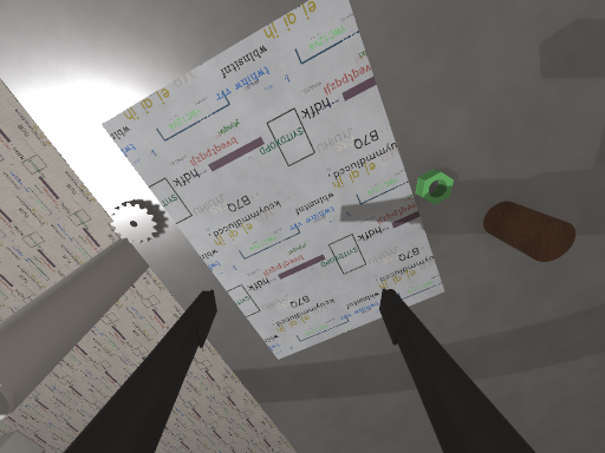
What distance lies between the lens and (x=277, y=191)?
23.4 centimetres

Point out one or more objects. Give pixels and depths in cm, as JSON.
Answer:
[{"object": "nut", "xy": [438, 191], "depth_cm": 23.6}, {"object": "gear", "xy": [136, 221], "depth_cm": 22.8}, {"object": "cylinder", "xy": [529, 230], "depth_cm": 20.8}]

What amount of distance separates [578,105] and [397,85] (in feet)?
0.522

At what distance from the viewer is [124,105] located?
0.660 feet

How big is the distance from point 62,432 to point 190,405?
2.317 feet

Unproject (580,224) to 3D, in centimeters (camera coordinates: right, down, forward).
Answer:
(28.4, -0.2, 26.3)

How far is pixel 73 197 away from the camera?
0.889m

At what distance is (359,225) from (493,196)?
0.130 m

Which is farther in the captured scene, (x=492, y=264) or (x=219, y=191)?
(x=492, y=264)

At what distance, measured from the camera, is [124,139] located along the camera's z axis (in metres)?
0.210

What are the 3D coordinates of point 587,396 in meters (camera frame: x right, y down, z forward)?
(0.414, 0.248, 0.374)

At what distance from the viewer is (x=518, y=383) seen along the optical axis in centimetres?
35.5

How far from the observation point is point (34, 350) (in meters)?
0.322

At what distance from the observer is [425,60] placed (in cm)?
20.0

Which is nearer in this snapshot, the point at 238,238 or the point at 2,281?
the point at 238,238

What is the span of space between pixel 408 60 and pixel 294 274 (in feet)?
0.693

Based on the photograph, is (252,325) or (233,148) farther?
(252,325)

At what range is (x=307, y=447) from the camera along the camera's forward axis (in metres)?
0.386
